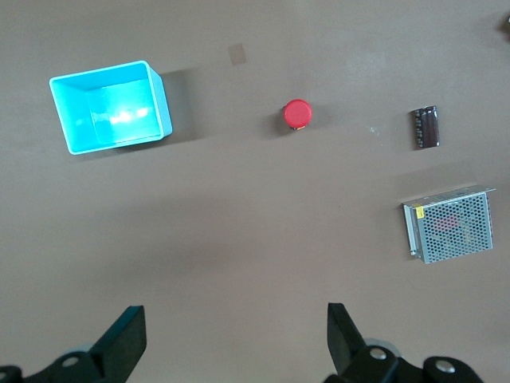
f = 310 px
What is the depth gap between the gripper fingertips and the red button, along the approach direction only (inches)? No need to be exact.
That'd be 11 inches.

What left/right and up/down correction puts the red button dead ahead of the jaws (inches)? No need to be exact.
3 inches to the right and 6 inches up in the gripper's frame.

